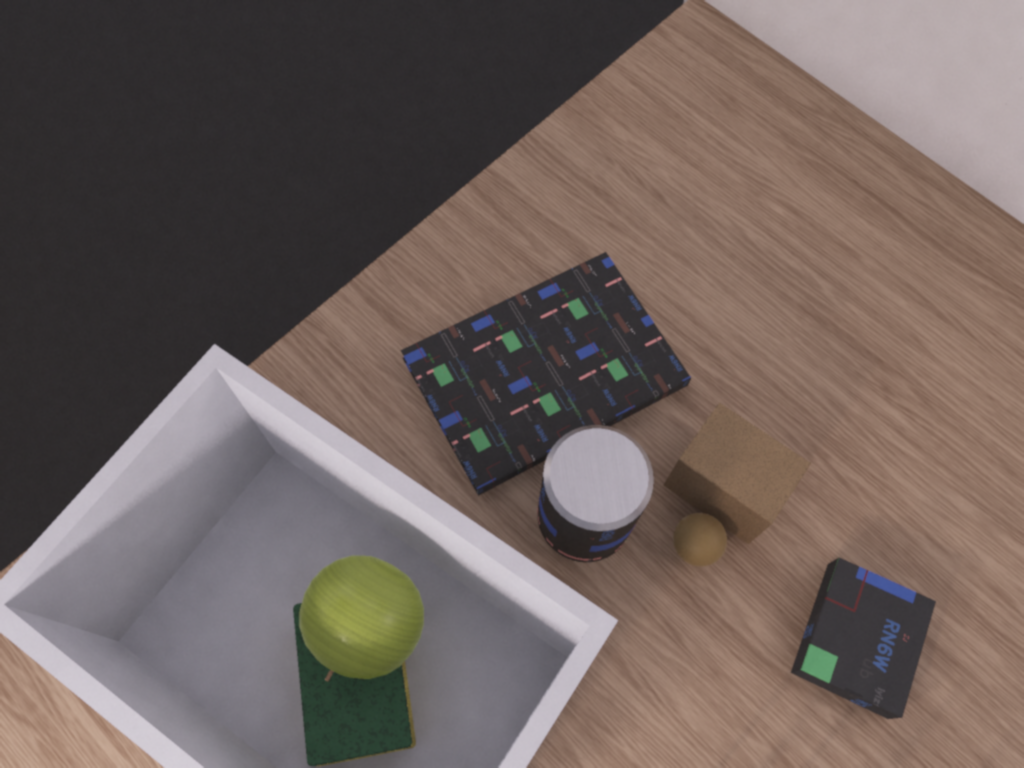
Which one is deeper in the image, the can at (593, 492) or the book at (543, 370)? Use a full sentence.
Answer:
Of the book at (543, 370) and the can at (593, 492), the one with the larger depth is the book.
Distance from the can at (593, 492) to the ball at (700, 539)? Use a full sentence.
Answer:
The real-world distance between the ball at (700, 539) and the can at (593, 492) is approximately 4.4 inches.
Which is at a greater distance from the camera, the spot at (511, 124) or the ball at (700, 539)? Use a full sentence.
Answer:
Ranking the spot at (511, 124) and the ball at (700, 539) by depth, the farther comes out as the spot at (511, 124).
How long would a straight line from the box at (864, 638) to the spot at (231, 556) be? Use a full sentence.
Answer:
Taking depth into account, the box at (864, 638) and the spot at (231, 556) are 18.5 inches apart.
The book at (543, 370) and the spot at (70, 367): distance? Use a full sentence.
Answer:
The estimated distance from the spot at (70, 367) to the book at (543, 370) is 39.6 inches.
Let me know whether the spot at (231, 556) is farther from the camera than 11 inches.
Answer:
yes
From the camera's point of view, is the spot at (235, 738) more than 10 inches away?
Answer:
yes
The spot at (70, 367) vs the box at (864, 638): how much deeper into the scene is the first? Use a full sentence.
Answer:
The offset in depth of the spot at (70, 367) relative to the box at (864, 638) is 31.0 inches.
